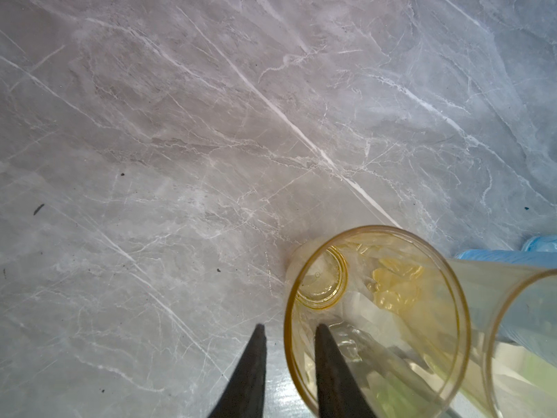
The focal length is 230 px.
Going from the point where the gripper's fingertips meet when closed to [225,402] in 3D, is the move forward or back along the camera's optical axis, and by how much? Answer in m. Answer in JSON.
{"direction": "back", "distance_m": 0.033}

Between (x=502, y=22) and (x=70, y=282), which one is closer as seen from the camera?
(x=70, y=282)

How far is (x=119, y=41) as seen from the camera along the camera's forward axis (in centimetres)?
24.4

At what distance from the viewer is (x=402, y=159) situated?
0.25 m

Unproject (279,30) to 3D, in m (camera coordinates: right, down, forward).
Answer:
(0.002, -0.182, 0.252)

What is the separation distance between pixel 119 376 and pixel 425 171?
0.36 m

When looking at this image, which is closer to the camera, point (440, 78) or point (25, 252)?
point (25, 252)

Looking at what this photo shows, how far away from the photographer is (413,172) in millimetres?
249

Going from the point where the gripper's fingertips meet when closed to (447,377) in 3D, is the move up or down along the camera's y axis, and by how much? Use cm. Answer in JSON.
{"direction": "down", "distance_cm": 2.0}

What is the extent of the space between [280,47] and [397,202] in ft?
0.66

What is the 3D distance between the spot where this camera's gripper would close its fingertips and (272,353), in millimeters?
160

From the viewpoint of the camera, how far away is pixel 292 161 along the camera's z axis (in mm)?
244

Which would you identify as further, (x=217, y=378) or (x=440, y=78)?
(x=440, y=78)

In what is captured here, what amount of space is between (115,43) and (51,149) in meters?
0.12

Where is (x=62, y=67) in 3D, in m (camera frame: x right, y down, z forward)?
(-0.211, -0.131, 0.240)

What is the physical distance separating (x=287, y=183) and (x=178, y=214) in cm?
11.2

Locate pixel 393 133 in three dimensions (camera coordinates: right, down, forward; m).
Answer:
(0.127, -0.078, 0.250)

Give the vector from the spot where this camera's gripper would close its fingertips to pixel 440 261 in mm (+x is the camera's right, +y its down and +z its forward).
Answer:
(69, -27, 8)

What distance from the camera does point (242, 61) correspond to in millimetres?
248

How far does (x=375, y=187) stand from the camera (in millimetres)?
246

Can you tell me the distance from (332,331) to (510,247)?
0.728 ft

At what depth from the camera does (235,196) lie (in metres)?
0.24

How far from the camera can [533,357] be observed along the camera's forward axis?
5.47 inches

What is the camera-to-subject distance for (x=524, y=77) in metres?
0.26

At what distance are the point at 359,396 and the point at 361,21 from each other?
0.32 metres
